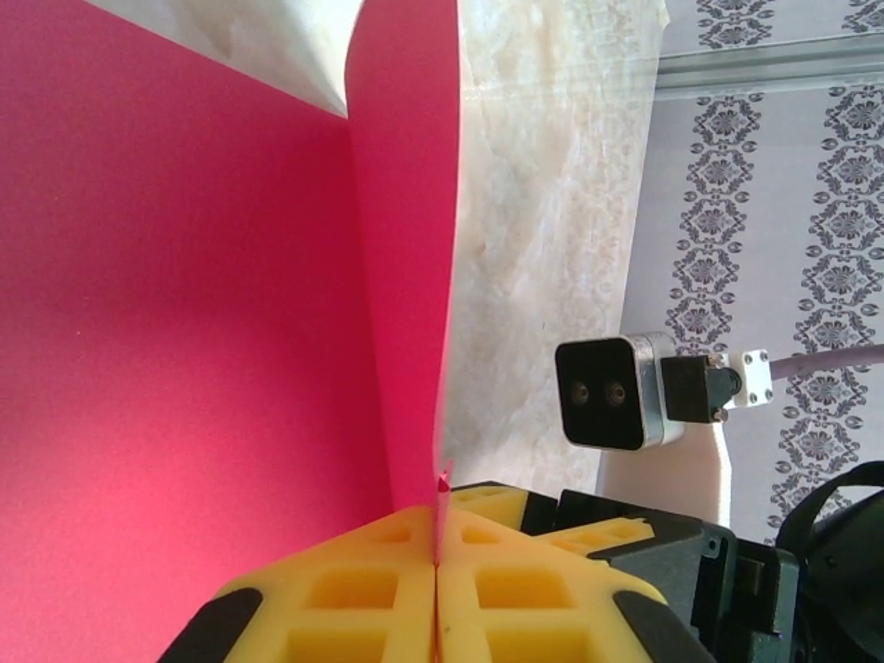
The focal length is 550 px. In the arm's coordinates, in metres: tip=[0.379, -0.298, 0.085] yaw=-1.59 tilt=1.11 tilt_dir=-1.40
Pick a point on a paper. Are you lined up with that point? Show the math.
Paper: pixel (223, 330)
Where the gripper would land if it went straight down: (178, 449)
Error right in the image: about 0.016 m
Error up in the image: about 0.024 m
Image right, in the arm's axes = (cos(yaw), sin(yaw)) = (cos(-1.59), sin(-1.59)) = (-0.019, -1.000)
Image up, in the arm's axes = (-sin(yaw), cos(yaw)) = (1.000, -0.019)
Move = error right * image right + error up * image up = 0.016 * (-0.019, -1.000) + 0.024 * (1.000, -0.019) = (0.024, -0.016) m
New position = tip + move = (0.379, -0.298) + (0.024, -0.016) = (0.403, -0.314) m
Distance to move = sqrt(0.024^2 + (-0.016)^2) = 0.029 m
Lined up (within 0.02 m)? 0.029 >= 0.02, so no
